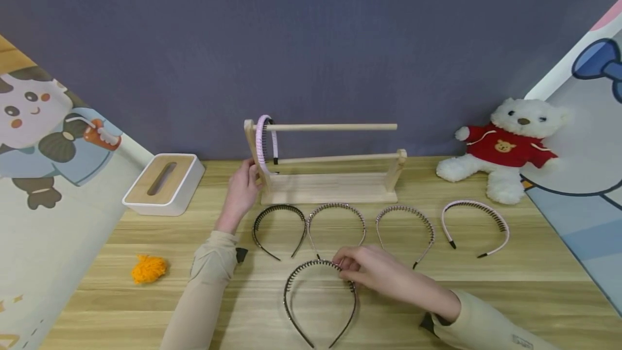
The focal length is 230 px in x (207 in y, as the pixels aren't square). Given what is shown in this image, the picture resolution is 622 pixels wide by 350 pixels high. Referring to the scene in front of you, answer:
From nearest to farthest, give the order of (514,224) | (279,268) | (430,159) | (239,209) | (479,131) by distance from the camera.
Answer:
(239,209), (279,268), (514,224), (479,131), (430,159)

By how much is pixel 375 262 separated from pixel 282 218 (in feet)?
0.869

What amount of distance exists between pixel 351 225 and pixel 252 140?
0.976ft

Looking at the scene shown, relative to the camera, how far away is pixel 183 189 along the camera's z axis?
55.7 centimetres

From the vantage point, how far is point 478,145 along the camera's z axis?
587 mm

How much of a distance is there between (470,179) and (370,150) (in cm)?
27.1

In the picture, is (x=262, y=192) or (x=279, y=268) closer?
(x=279, y=268)

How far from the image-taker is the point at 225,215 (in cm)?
40.4

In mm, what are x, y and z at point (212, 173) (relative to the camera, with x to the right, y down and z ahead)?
(-273, -6, 642)

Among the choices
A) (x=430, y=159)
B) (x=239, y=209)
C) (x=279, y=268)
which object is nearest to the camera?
(x=239, y=209)

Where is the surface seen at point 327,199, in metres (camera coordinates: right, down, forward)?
(0.047, 0.066, 0.562)

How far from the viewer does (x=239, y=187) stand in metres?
0.422

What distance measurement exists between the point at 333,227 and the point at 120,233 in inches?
19.45

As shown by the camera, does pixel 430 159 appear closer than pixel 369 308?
No

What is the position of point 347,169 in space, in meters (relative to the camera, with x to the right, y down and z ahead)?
(0.108, -0.019, 0.622)

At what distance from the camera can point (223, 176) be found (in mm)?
639

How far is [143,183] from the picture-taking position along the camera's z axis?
1.833 ft

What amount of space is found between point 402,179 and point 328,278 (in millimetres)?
338

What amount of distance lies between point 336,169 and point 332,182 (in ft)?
0.164

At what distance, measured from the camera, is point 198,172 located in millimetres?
616

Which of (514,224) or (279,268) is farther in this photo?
(514,224)

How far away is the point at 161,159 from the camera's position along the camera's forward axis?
0.615 m

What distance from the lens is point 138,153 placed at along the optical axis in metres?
0.609
